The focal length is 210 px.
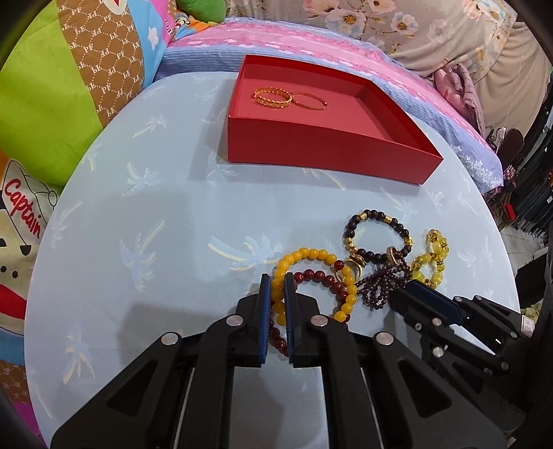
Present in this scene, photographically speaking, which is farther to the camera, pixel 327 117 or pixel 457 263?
pixel 327 117

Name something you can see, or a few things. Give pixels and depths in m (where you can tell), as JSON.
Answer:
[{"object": "yellow bead bracelet", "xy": [312, 254]}, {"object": "table", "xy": [166, 221], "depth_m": 0.147}]

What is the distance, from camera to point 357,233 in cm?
17.2

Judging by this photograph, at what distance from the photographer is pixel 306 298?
9.5 centimetres

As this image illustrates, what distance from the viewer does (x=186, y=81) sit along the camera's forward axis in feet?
0.940

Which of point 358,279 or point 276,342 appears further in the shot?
point 358,279

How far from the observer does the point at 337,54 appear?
48.3cm

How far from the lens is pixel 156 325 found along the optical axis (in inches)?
4.26

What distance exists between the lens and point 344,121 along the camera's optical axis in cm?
27.5

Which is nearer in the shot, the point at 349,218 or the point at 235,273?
the point at 235,273

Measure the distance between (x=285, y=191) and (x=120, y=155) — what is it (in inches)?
7.16

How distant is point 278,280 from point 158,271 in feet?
0.269

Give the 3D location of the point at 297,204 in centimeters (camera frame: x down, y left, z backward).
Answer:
(-1.6, -1.8, -17.6)

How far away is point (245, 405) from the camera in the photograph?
0.303 ft

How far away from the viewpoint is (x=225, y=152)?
19.7 centimetres

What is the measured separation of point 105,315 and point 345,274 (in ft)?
0.575

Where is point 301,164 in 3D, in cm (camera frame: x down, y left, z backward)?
(-5.7, -2.4, -19.7)

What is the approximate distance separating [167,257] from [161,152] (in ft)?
0.378
